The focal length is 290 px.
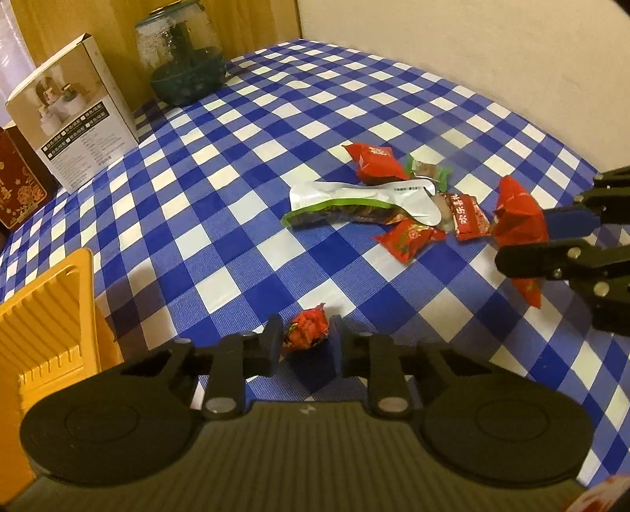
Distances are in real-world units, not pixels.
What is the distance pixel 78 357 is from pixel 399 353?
0.818 ft

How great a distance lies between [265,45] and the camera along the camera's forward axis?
49.8 centimetres

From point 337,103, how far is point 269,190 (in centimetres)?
16.3

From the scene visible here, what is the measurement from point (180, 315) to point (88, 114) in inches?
11.91

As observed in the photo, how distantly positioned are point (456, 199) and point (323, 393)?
0.165 metres

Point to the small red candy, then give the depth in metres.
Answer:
(306, 331), 0.157 metres

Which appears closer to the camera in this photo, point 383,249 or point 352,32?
point 383,249

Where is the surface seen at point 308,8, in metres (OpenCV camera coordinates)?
(0.004, -0.496, 0.455)

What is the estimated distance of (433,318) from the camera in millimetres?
170

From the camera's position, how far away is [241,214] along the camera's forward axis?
241mm

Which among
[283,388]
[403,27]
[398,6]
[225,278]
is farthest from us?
[403,27]

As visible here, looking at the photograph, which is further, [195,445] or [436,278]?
[436,278]

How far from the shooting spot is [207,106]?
372 millimetres

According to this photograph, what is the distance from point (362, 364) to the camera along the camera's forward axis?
9.2 cm

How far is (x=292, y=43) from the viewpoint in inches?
19.84

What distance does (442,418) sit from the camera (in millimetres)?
51

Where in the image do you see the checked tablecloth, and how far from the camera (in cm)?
(244, 236), 22.7 cm

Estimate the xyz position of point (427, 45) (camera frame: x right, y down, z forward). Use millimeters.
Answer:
(181, -306, 336)

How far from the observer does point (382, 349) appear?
8.9 cm
